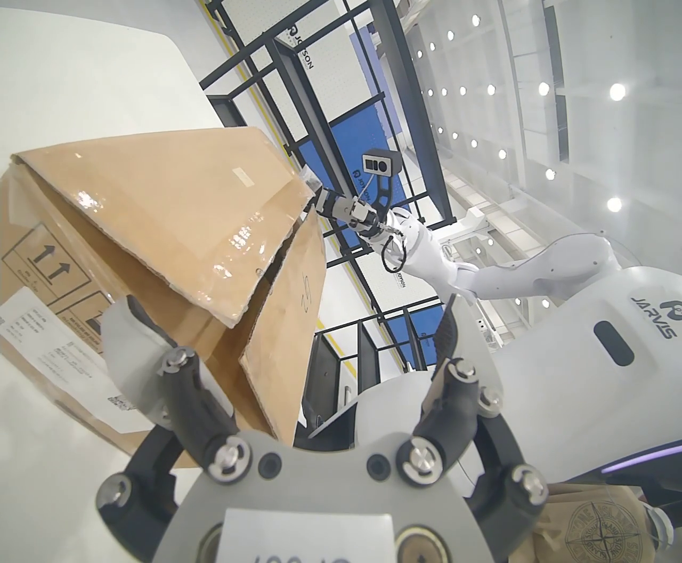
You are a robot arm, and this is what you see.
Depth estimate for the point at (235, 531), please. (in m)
0.05 meters
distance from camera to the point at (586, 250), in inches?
18 inches
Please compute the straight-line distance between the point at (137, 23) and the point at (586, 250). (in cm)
225 centimeters
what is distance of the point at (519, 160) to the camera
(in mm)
4526 millimeters
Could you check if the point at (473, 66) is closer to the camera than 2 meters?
no
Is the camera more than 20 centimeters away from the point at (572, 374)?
yes
